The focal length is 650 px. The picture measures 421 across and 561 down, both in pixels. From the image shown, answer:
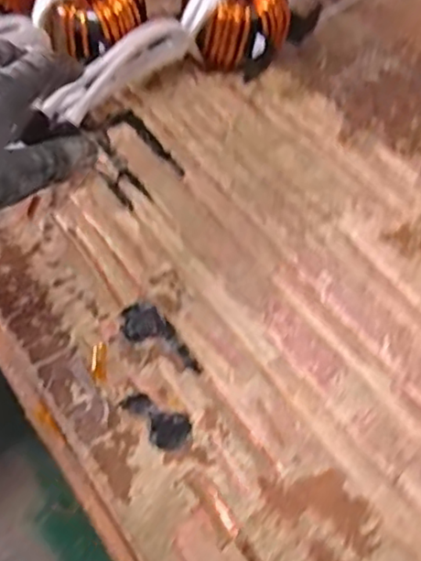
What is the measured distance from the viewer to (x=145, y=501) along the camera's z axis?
332mm

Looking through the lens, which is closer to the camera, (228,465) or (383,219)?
(228,465)

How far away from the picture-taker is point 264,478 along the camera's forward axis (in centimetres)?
34.1

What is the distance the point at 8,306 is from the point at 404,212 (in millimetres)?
271

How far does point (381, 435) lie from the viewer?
0.358m

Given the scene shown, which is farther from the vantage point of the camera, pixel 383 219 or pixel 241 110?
pixel 241 110

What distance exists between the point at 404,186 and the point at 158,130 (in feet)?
0.617

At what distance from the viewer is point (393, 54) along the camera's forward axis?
561 millimetres

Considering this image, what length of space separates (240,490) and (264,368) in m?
0.073

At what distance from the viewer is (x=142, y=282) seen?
0.412 m

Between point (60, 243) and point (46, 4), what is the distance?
0.197m

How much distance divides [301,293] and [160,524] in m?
0.163

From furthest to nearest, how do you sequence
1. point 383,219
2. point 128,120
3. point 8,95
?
point 128,120, point 383,219, point 8,95

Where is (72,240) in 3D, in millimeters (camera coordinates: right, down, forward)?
(-92, -27, 432)

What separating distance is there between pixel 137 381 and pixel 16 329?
0.270 feet

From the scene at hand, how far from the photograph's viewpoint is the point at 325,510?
0.332 meters

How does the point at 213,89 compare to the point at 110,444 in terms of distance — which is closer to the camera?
the point at 110,444

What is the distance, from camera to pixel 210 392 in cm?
36.8

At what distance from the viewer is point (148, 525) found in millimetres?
325

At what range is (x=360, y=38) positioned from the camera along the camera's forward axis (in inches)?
22.48

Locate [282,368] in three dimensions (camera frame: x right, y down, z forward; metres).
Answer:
(0.042, 0.051, 0.380)

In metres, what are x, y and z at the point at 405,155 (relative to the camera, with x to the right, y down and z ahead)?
(0.147, -0.094, 0.486)

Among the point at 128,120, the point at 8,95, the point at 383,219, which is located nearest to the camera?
the point at 8,95
